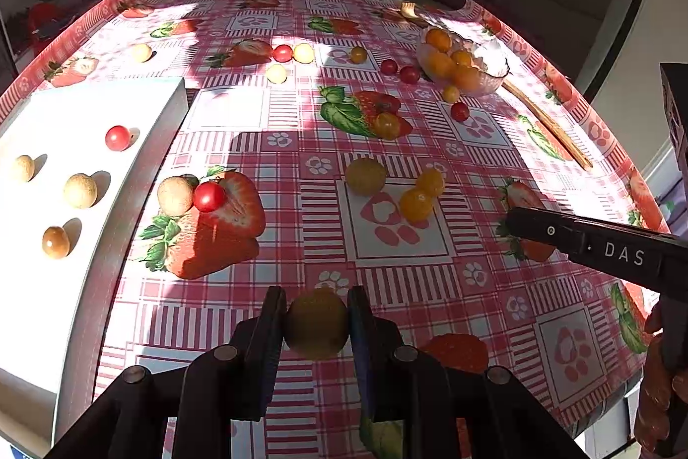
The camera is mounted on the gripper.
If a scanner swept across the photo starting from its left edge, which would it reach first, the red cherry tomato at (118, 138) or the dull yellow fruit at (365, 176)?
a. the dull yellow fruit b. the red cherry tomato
b
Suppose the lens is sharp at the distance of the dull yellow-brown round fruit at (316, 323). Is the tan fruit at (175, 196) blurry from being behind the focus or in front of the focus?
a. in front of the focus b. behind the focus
b
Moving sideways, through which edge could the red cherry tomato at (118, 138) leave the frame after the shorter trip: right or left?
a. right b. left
b
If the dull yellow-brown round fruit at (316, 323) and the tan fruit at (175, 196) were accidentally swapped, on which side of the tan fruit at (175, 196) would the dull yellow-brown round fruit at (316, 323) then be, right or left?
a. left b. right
a
